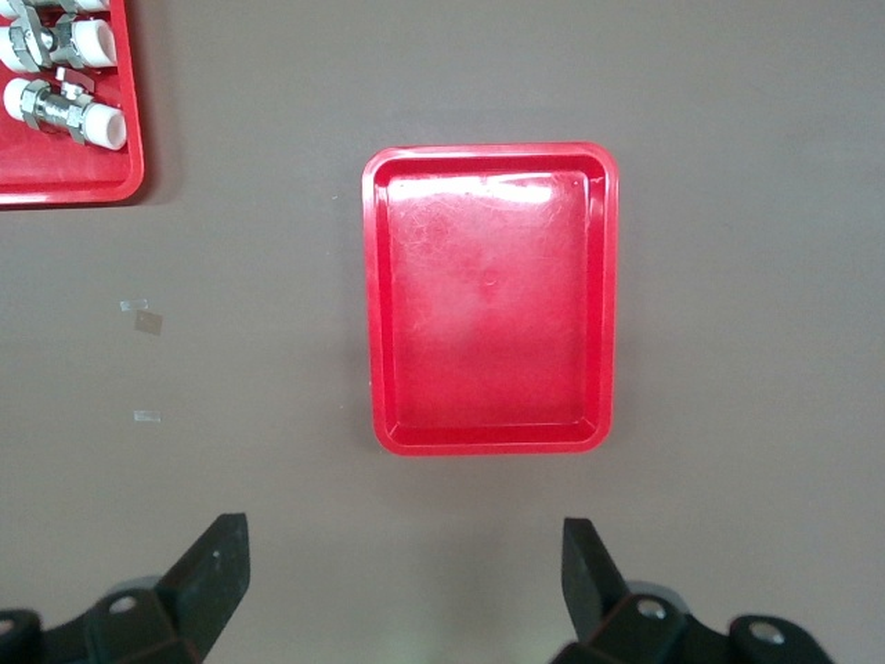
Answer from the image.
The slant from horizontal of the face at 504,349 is 0°.
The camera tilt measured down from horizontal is 80°.
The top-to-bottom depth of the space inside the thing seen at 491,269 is 3.1 cm.
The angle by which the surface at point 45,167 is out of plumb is 90°.
